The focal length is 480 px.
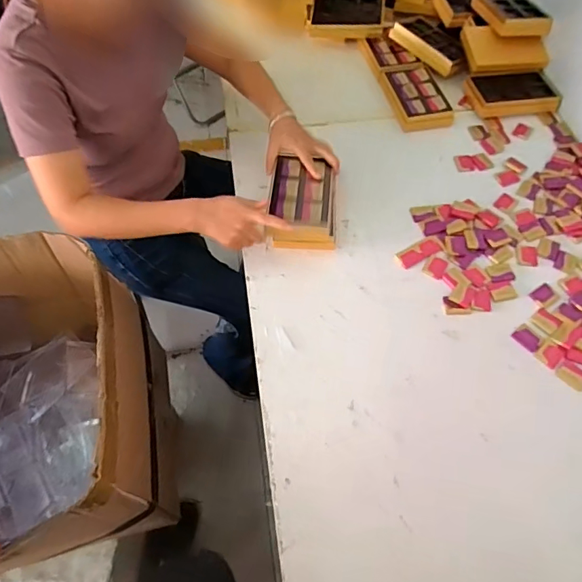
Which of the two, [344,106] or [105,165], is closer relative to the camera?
[105,165]

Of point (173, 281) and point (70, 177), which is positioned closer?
point (70, 177)

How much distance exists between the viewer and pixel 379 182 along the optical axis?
930mm

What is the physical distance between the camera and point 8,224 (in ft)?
4.649

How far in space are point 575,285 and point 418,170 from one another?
0.352 metres

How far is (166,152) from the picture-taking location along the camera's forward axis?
1.052 m

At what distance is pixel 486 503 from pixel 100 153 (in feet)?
2.830

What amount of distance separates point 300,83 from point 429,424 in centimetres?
105.6

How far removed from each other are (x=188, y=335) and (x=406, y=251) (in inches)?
37.78

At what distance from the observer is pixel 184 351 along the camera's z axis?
1.591 metres

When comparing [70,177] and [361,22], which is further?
[361,22]

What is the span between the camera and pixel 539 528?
603mm

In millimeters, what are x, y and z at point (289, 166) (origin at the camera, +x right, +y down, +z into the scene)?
(-2, -219, 847)

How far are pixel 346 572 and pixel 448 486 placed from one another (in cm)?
17.2

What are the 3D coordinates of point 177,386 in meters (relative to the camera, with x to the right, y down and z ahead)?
(-0.360, 0.304, 1.524)

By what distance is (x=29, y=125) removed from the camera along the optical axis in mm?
745

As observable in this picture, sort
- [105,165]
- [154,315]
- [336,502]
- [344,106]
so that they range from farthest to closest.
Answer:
[154,315]
[344,106]
[105,165]
[336,502]

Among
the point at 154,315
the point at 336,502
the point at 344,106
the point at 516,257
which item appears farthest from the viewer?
the point at 154,315

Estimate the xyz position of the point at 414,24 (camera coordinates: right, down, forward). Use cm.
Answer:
(29.6, -64.3, 115.8)

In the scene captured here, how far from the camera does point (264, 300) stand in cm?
78.2

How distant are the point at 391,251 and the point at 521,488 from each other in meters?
0.405

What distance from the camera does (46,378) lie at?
1.003 m

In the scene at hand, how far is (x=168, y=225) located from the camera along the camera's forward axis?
2.455 feet
